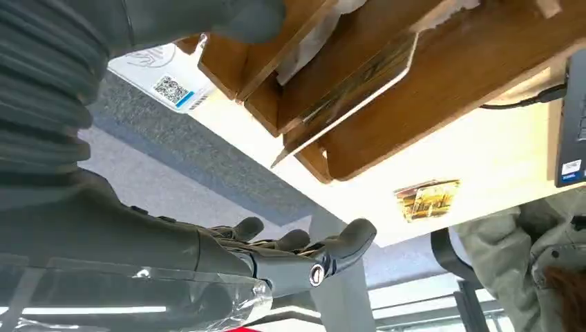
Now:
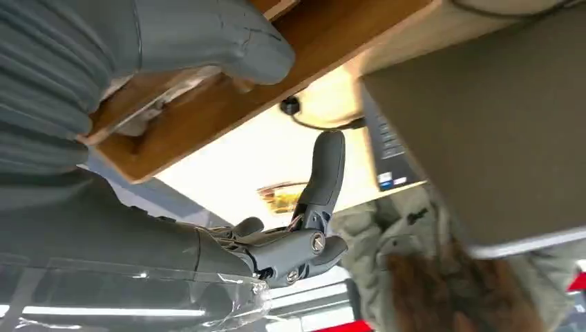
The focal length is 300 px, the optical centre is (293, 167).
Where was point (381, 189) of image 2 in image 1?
[559, 183]
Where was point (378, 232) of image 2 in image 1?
[525, 240]
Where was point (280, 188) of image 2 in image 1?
[423, 188]
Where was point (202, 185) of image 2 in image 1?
[335, 189]
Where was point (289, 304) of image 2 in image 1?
[389, 316]
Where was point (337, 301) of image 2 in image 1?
[444, 317]
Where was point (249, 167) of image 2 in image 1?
[391, 164]
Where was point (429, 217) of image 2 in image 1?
out of view
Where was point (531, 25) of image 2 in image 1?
out of view
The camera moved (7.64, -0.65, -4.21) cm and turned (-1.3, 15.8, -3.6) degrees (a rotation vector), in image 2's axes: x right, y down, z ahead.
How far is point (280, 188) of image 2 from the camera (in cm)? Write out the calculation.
In image 1: (423, 188)
Lens distortion: small
With the camera's turn undone = (423, 188) rotated by (1.3, -15.8, 3.6) degrees = (332, 185)
Disparity in x = 332 − 280 = 52 px
Pixels from centre = 332 − 293 = 39 px
Depth = (focal length × move right − pixels from centre × move ahead) ÷ disparity = (300 × 7.64 − 39 × (-4.21)) ÷ 52 = (2292 − (-164.19)) ÷ 52 = 2456.19 ÷ 52 = 47.2 cm
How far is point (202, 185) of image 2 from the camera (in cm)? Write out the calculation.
In image 1: (335, 189)
Lens distortion: small
With the camera's turn undone = (335, 189) rotated by (1.3, -15.8, 3.6) degrees = (251, 182)
Disparity in x = 251 − 202 = 49 px
Pixels from centre = 251 − 293 = -42 px
Depth = (focal length × move right − pixels from centre × move ahead) ÷ disparity = (300 × 7.64 − (-42) × (-4.21)) ÷ 49 = (2292 − 176.82) ÷ 49 = 2115.18 ÷ 49 = 43.2 cm
